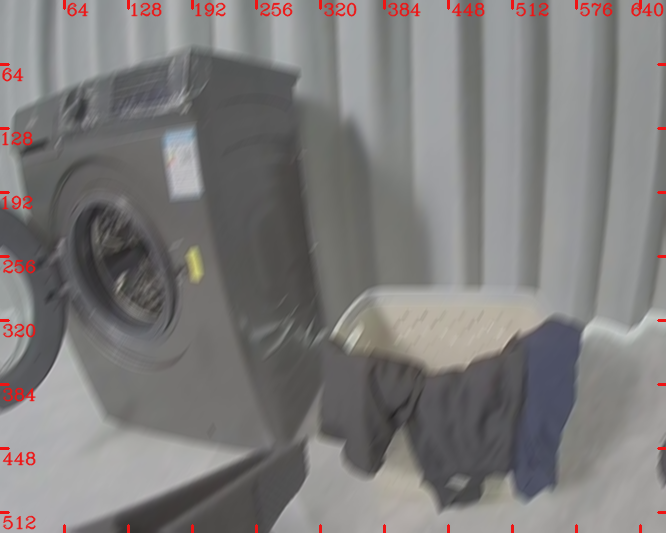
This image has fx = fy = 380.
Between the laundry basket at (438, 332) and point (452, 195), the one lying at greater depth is point (452, 195).
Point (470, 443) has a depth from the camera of 513 millimeters.
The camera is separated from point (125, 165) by 706 millimeters.
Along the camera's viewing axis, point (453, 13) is 854 millimeters out.
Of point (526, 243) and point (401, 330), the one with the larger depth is point (526, 243).
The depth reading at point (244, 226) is 774 millimeters.
